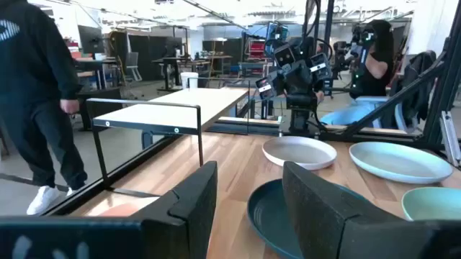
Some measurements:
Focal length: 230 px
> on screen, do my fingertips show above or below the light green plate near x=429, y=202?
Above.
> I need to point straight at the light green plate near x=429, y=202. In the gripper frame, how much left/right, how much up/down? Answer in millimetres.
Right: 329 millimetres, down: 195 millimetres.
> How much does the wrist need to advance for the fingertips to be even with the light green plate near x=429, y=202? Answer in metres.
0.236 metres.
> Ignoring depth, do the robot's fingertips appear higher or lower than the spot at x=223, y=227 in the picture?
Higher.
